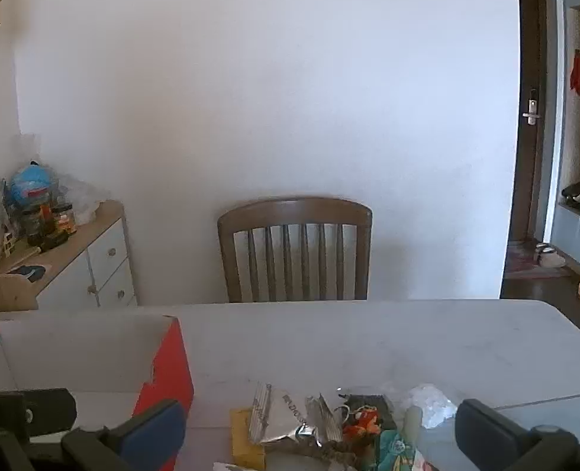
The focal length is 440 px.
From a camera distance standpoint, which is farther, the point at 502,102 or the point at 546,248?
the point at 546,248

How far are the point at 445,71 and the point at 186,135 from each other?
0.81 metres

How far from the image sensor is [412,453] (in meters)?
0.34

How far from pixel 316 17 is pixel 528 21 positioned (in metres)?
2.23

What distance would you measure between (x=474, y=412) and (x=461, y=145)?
4.410ft

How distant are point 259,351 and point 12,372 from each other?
362 millimetres

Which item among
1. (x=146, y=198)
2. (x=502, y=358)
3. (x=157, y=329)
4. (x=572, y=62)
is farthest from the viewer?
(x=572, y=62)

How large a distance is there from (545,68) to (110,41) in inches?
109.04

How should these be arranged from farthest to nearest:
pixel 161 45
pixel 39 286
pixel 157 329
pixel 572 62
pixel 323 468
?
pixel 572 62 → pixel 161 45 → pixel 39 286 → pixel 157 329 → pixel 323 468

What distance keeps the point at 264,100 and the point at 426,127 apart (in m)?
0.49

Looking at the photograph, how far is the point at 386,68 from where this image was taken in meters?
1.24

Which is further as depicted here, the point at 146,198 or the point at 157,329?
the point at 146,198

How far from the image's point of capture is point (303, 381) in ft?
1.73

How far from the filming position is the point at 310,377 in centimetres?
53.5

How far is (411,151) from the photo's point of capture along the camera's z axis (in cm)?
131.7

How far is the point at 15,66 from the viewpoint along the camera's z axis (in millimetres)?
1180

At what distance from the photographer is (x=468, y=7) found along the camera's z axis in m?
1.17

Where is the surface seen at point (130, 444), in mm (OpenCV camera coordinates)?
(-39, 48, 91)

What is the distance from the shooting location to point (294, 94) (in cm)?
126.3

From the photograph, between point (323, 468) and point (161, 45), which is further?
point (161, 45)

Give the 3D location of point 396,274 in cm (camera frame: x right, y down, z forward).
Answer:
(35.4, 12.6, 144.2)

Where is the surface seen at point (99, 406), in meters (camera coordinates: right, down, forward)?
(-0.244, 0.204, 0.485)

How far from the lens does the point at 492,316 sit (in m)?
0.65
